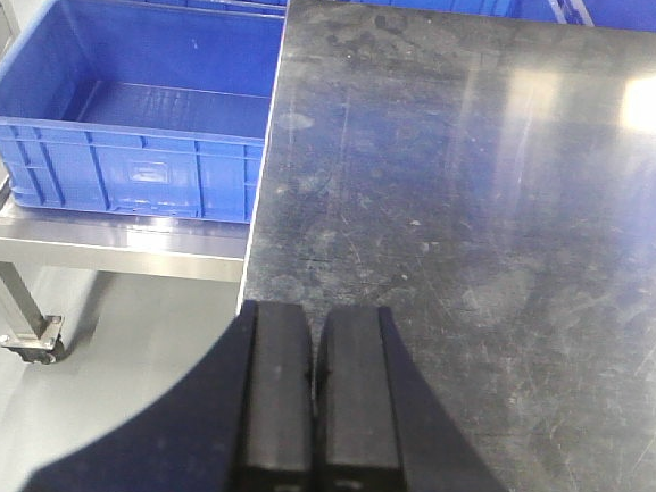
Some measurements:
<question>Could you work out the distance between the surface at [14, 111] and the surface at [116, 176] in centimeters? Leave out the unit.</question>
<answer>18</answer>
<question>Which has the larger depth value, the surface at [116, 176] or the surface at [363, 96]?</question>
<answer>surface at [116, 176]</answer>
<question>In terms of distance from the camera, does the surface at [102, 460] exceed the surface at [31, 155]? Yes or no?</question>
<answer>no</answer>
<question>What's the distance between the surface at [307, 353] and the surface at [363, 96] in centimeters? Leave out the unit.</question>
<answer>33</answer>
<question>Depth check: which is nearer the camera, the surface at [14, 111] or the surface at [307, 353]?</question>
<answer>surface at [307, 353]</answer>
